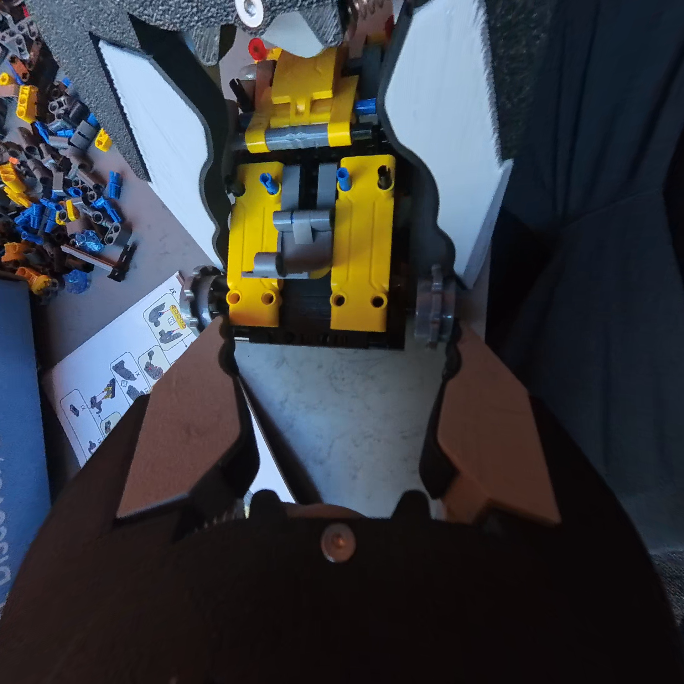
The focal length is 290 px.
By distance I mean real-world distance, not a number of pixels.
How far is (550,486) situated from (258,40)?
202 millimetres

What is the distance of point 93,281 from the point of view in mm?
190

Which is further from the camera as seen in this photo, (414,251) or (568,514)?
(414,251)

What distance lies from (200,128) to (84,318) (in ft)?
0.567

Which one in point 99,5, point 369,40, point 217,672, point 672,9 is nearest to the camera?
point 217,672

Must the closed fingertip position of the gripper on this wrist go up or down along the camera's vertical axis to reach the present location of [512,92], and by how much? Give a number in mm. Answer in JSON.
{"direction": "up", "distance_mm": 43}

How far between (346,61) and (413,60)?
73mm

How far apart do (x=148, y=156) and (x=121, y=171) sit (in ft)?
0.421

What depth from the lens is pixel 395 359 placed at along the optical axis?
0.154 m

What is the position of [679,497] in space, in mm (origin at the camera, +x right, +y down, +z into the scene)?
(239, 110, 203)

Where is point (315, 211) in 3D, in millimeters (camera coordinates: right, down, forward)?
(-11, -52, 114)

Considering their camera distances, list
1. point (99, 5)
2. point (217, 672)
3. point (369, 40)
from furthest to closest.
point (369, 40), point (99, 5), point (217, 672)

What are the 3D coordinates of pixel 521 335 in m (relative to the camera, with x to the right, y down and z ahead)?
(0.156, -0.006, 0.250)

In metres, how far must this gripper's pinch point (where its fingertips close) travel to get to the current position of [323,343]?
0.029

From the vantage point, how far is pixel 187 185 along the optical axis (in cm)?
10.4

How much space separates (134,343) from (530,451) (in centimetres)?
21.2

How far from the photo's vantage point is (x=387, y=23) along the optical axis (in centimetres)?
12.2

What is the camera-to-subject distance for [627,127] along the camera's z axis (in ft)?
0.737

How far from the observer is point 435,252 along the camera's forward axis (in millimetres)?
147

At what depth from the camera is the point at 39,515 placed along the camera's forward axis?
175mm

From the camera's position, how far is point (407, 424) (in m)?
0.153

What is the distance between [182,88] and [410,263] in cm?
11.0

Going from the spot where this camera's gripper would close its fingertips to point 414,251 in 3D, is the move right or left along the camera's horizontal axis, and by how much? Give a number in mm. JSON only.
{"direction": "right", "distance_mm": 38}

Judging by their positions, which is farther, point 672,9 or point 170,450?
point 672,9

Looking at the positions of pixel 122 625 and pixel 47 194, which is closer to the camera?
pixel 122 625

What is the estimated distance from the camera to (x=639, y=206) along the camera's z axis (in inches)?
8.61

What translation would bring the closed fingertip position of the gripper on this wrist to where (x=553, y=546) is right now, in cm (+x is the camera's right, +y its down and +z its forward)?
(3.9, 5.3, -9.9)
